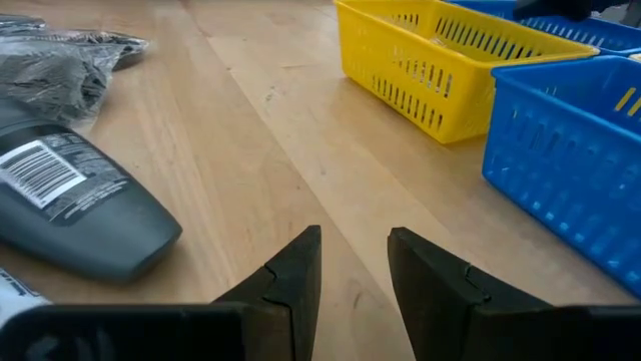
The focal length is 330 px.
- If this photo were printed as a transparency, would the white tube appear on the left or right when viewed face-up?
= left
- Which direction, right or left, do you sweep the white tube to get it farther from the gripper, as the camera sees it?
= left
